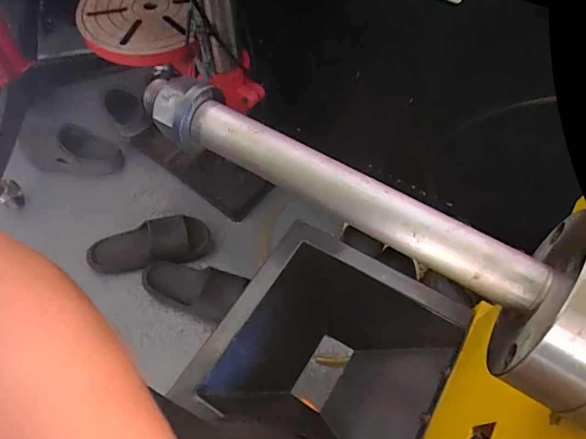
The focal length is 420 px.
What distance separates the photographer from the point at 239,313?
1.767 feet

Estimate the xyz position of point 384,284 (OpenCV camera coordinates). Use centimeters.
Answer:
(12.1, 8.6, 56.0)

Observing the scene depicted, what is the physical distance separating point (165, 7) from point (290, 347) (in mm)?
729

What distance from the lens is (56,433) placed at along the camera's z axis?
0.179 meters

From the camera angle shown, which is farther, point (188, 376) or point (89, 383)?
point (188, 376)

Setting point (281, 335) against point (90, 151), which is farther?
point (90, 151)

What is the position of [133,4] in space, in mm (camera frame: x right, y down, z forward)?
(-312, -422, 828)

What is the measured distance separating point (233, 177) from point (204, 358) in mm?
560

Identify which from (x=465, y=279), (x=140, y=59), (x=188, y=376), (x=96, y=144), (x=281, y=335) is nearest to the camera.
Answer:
(x=465, y=279)

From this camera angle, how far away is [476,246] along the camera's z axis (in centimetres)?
20.4

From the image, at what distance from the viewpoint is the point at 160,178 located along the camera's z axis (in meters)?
1.060

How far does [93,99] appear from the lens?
1005 mm

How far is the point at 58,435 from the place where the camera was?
0.589 ft

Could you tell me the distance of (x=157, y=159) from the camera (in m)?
1.061

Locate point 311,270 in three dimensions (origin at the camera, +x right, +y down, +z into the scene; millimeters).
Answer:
(25, 70, 580)

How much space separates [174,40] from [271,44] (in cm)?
18.6

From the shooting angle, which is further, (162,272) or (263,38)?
(162,272)

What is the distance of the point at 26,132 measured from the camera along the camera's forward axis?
1162 millimetres

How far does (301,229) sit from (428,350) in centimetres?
23.4

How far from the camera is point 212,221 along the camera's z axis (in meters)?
1.027

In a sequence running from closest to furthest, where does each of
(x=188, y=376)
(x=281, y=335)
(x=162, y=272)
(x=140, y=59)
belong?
(x=188, y=376) → (x=281, y=335) → (x=140, y=59) → (x=162, y=272)

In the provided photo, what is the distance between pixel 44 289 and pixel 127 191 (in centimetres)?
94.9

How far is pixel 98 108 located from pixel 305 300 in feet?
2.464
